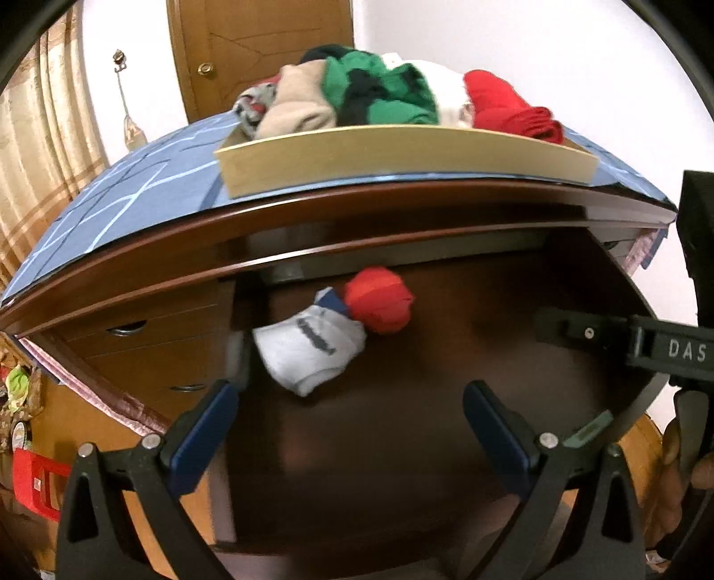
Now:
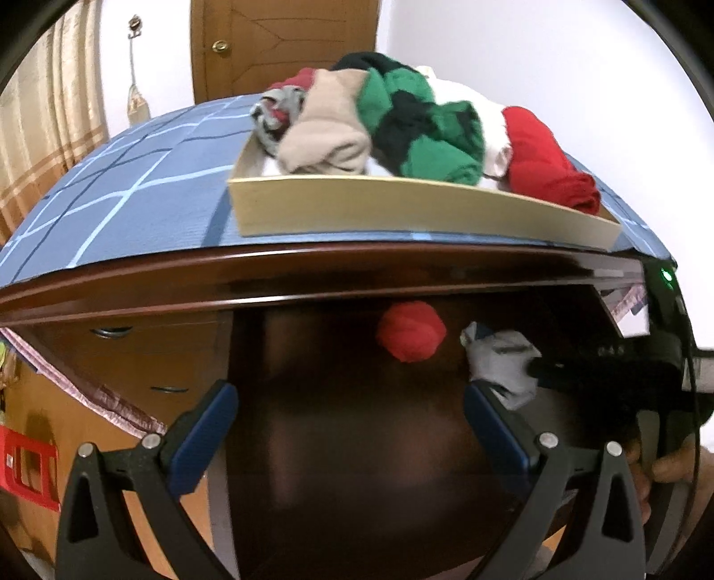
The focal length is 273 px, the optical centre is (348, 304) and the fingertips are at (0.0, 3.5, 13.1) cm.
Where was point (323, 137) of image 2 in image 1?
[292, 114]
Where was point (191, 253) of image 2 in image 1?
[189, 219]
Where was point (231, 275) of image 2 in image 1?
[224, 237]
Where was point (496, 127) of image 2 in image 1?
[455, 89]
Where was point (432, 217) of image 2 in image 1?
[393, 160]
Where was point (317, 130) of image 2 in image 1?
[287, 110]
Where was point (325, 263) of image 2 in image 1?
[305, 213]
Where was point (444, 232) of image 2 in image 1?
[408, 172]
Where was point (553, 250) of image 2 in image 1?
[526, 184]
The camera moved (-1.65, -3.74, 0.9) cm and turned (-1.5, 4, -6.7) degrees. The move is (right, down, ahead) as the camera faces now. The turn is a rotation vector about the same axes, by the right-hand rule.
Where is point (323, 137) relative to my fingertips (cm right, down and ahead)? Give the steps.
Same point in image 1: (292, 114)
Lens distortion: too large to triangulate
Estimated depth ≈ 11.8 cm
Right of the camera ≈ -1.3 cm
Down from the camera ≈ -8.4 cm
Offset = (right, down, depth) − fingertips = (-1.3, -8.4, 11.8) − (0.0, 3.5, 13.1) = (-1.3, -11.9, -1.3) cm
Between the fingers? no
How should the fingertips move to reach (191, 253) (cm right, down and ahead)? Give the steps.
Same point in image 1: (189, 219)
Lens distortion: too large to triangulate
Estimated depth ≈ 11.4 cm
Right of the camera ≈ -7.6 cm
Down from the camera ≈ -2.5 cm
Offset = (right, down, depth) − fingertips = (-7.6, -2.5, 11.4) − (0.0, 3.5, 13.1) = (-7.6, -6.0, -1.7) cm
Between the fingers? no
